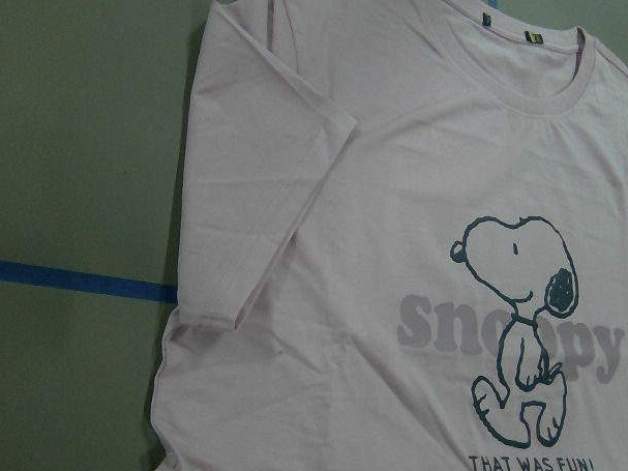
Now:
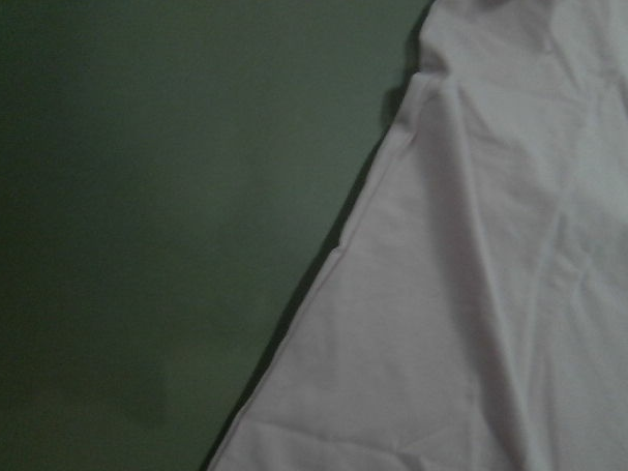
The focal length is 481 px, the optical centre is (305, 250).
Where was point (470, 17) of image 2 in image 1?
[189, 371]
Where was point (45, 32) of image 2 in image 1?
out of view
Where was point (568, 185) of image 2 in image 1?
out of view
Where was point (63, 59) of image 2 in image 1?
out of view
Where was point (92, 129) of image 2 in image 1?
out of view
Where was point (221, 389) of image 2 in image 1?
out of view
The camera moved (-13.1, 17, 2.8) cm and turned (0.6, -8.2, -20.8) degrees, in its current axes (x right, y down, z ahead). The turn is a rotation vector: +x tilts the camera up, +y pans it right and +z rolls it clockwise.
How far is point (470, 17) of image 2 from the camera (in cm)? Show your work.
Same point in image 1: (189, 371)
Lens distortion: small
Without the rotation = (189, 371) rotated by (-0.6, 8.2, 20.8) degrees = (223, 337)
Shift in y = 337 - 17 = 320 px
Pixels from centre = 337 - 250 = 87 px
Depth = (focal length * move down - pixels from centre * move ahead) / shift = (481 * 17 - 87 * 2.8) / 320 = (8177 - 243.6) / 320 = 7933.4 / 320 = 24.8 cm
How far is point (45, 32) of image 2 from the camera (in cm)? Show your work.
Same point in image 1: out of view, so can't triangulate
Depth ~ 19.1 cm
